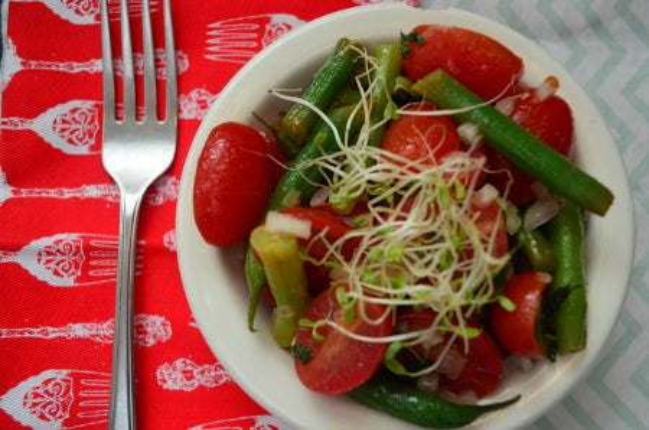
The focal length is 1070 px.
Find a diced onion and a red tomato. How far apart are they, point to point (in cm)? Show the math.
Diced onion: at (287, 225), depth ≈ 28.4 cm
Red tomato: at (544, 129), depth ≈ 29.4 cm
Difference in the image plane ≈ 7.5 cm
Depth difference = 29.4 - 28.4 = 1.0 cm
Distance = sqrt(difference in the image plane^2 + depth difference^2) = sqrt(7.5^2 + 1.0^2) = 7.6 cm
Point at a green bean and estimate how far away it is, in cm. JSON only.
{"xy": [300, 188], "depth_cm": 30.5}
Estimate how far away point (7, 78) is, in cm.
36.6
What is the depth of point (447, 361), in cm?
28.8
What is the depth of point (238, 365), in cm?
30.1
